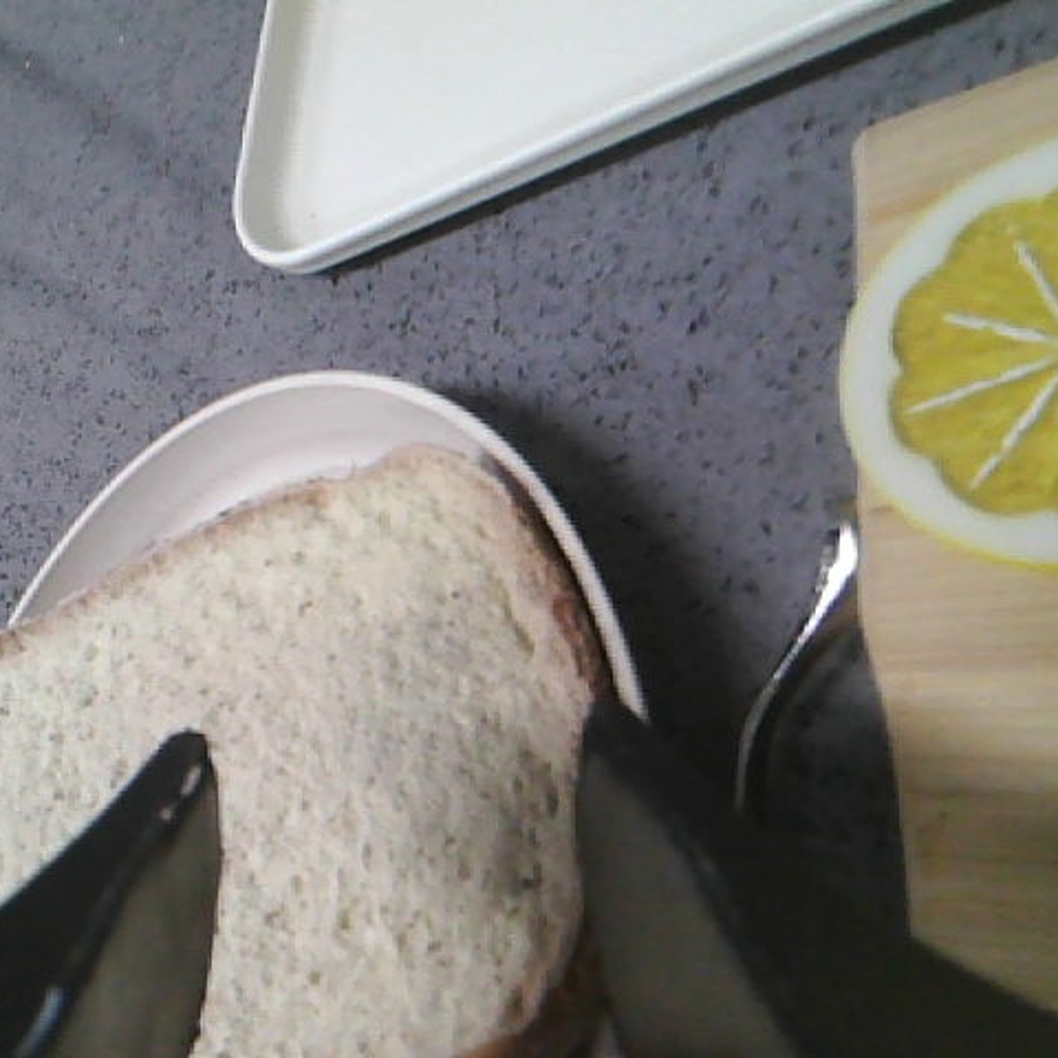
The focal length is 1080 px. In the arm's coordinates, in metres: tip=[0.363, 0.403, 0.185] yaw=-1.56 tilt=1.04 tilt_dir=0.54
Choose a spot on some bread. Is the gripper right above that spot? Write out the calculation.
Bread: pixel (375, 640)
Where the gripper would land: (572, 838)
Offset right in the image ≈ -0.030 m
Offset up in the image ≈ 0.032 m
Image right, in the arm's axes = (cos(yaw), sin(yaw)) = (cos(-1.56), sin(-1.56)) = (0.011, -1.000)
Image up, in the arm's axes = (-sin(yaw), cos(yaw)) = (1.000, 0.011)
Move = offset right × image right + offset up × image up = -0.030 × (0.011, -1.000) + 0.032 × (1.000, 0.011) = (0.032, 0.030) m
New position = tip + move = (0.363, 0.403) + (0.032, 0.030) = (0.395, 0.433) m
Distance to move = √(0.032² + 0.030²) = 0.044 m
Lined up (within 0.02 m)? 0.044 ≥ 0.02, so no
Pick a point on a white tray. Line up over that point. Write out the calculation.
White tray: pixel (400, 111)
Where the gripper would land: (572, 838)
Offset right in the image ≈ -0.053 m
Offset up in the image ≈ 0.191 m
Image right, in the arm's axes = (cos(yaw), sin(yaw)) = (cos(-1.56), sin(-1.56)) = (0.011, -1.000)
Image up, in the arm's axes = (-sin(yaw), cos(yaw)) = (1.000, 0.011)
Move = offset right × image right + offset up × image up = -0.053 × (0.011, -1.000) + 0.191 × (1.000, 0.011) = (0.190, 0.055) m
New position = tip + move = (0.363, 0.403) + (0.190, 0.055) = (0.553, 0.458) m
Distance to move = √(0.190² + 0.055²) = 0.198 m
Already lined up (within 0.02 m)? 0.198 ≥ 0.02, so no
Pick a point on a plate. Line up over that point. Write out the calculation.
Plate: pixel (287, 430)
Where the gripper would land: (572, 838)
Offset right in the image ≈ -0.071 m
Offset up in the image ≈ 0.095 m
Image right, in the arm's axes = (cos(yaw), sin(yaw)) = (cos(-1.56), sin(-1.56)) = (0.011, -1.000)
Image up, in the arm's axes = (-sin(yaw), cos(yaw)) = (1.000, 0.011)
Move = offset right × image right + offset up × image up = -0.071 × (0.011, -1.000) + 0.095 × (1.000, 0.011) = (0.094, 0.072) m
New position = tip + move = (0.363, 0.403) + (0.094, 0.072) = (0.457, 0.475) m
Distance to move = √(0.094² + 0.072²) = 0.118 m
Already lined up (within 0.02 m)? 0.118 ≥ 0.02, so no
